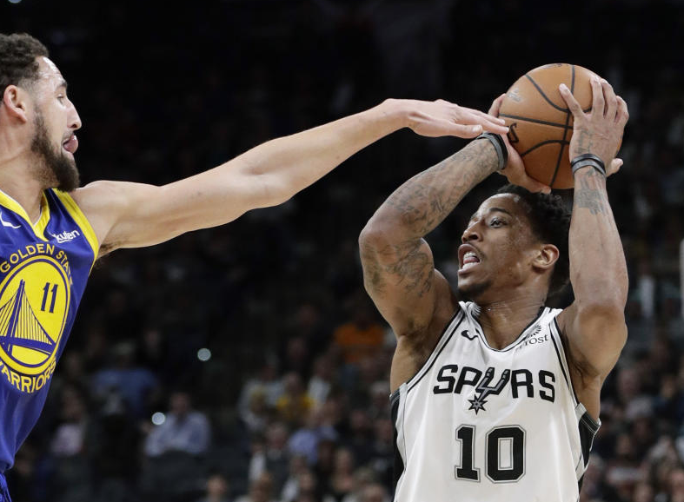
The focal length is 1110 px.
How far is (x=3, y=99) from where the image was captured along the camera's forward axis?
3.18m

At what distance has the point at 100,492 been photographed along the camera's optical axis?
1145 cm

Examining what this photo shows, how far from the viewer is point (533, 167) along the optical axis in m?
4.12

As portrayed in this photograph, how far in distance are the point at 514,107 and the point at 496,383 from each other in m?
1.05

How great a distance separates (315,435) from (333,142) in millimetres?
8279

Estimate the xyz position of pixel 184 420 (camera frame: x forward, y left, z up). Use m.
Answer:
(12.01, 1.71, -1.84)

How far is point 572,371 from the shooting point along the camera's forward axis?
3.86m

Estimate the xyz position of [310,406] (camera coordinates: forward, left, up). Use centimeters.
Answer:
(1210, 34, -171)

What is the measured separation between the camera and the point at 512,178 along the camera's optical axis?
411cm

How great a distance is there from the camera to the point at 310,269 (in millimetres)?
14984

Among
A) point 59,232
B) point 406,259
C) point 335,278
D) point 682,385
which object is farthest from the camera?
point 335,278

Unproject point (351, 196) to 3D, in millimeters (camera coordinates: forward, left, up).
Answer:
(15619, -135, 763)

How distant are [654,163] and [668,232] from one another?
4.34 ft

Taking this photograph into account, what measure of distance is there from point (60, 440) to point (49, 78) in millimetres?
9293

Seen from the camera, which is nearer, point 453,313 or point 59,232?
point 59,232

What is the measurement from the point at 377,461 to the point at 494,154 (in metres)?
7.26

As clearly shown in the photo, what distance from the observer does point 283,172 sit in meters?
3.58

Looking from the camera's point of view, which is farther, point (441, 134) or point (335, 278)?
point (335, 278)

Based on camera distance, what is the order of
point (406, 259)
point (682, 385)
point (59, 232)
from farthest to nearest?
point (682, 385)
point (406, 259)
point (59, 232)

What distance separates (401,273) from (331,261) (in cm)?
1102

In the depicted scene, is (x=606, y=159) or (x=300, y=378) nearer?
(x=606, y=159)

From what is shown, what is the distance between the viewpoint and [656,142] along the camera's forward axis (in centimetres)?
1442

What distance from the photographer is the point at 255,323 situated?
14.4 meters
